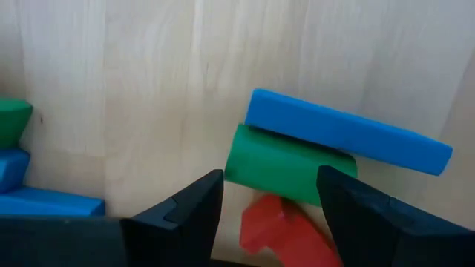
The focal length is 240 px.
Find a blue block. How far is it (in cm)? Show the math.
Pixel: (329, 127)
Edge pixels: (249, 105), (448, 160)
Span in the image = √((448 − 249)² + (160 − 105)²) = 206 px
Real span ≈ 9.3 cm
Depth = focal length × real span / span in the image = 240 × 9.3 / 206 = 10.8 cm
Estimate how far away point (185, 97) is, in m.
0.139
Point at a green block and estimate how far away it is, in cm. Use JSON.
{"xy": [15, 108], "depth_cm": 13.6}
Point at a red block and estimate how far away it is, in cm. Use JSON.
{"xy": [277, 228], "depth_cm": 13.4}
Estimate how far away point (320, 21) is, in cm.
12.4
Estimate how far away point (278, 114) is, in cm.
10.7
